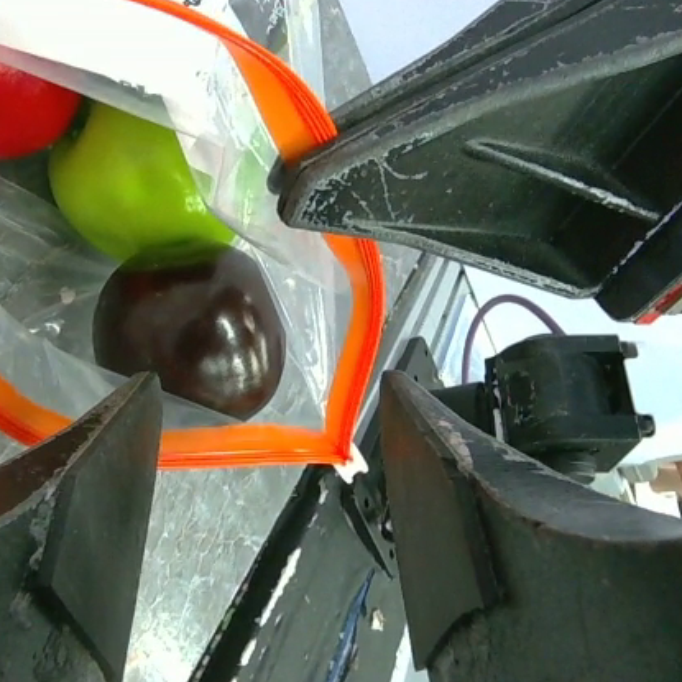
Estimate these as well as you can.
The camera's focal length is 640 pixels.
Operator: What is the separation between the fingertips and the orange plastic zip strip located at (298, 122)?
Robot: 6.2 centimetres
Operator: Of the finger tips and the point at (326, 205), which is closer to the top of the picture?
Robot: the point at (326, 205)
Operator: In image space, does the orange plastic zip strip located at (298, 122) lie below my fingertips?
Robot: no
